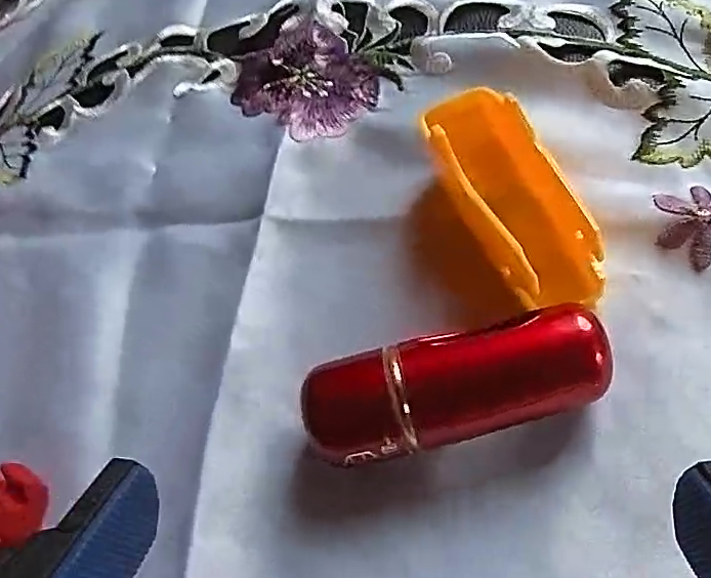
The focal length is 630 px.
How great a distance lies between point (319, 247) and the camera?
18.3cm

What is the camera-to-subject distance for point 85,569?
84mm

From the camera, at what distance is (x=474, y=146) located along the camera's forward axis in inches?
6.22

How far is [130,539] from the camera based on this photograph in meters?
0.103

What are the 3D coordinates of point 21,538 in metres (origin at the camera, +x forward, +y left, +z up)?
(0.156, 0.099, -0.072)

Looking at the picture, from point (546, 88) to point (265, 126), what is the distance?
0.095 m

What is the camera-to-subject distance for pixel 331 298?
0.175 meters

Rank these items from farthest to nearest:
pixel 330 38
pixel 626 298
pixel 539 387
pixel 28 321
1. pixel 330 38
2. pixel 28 321
3. pixel 626 298
4. pixel 539 387

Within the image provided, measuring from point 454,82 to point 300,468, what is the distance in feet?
0.432

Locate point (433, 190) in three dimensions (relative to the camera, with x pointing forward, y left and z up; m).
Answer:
(0.184, -0.023, 0.029)

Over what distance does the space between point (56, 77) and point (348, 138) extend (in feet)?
0.528

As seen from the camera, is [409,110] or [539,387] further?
[409,110]

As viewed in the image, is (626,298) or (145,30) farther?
(145,30)

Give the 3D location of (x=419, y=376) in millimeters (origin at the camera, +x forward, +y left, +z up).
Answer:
(135, -14, -19)

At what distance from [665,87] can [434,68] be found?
0.256 feet

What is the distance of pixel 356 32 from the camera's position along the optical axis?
0.223m

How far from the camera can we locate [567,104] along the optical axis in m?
0.186

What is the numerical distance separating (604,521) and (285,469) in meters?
0.079

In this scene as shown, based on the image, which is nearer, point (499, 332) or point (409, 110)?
point (499, 332)

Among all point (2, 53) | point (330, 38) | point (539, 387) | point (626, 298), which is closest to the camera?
point (539, 387)

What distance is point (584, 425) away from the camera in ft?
0.470

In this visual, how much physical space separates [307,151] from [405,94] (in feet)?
0.124

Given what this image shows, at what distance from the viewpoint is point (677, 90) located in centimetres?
17.7
